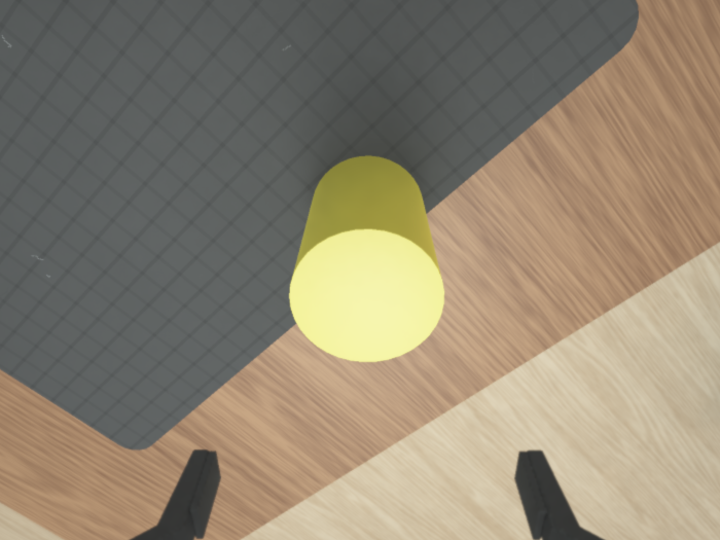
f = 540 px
Are the camera and the cylinder at pixel column 367, row 263 separated by more than 80 mm? -> Yes.
From the camera's viewpoint, is the surface at column 404, row 204 closer in than the surface at column 181, row 350? -> Yes.
What's the depth of the surface at column 312, row 357 in this frame? I need it in millimeters. Use a full sentence. -> The distance from the camera to the surface at column 312, row 357 is 331 mm.
What's the distance to the surface at column 363, row 183 from the camera position? I need it in millimeters. Use a full sentence. -> From the lens, the surface at column 363, row 183 is about 235 mm away.
i need the depth for the surface at column 321, row 414
I need it in millimeters. Use a full sentence. -> As far as I can tell, the surface at column 321, row 414 is 353 mm from the camera.
Estimate the extra distance from the camera to the surface at column 666, row 431 compared with the surface at column 517, row 254. I need it in millimeters. Use a full sentence. -> How much farther the surface at column 666, row 431 is than the surface at column 517, row 254 from the camera: 1261 mm.
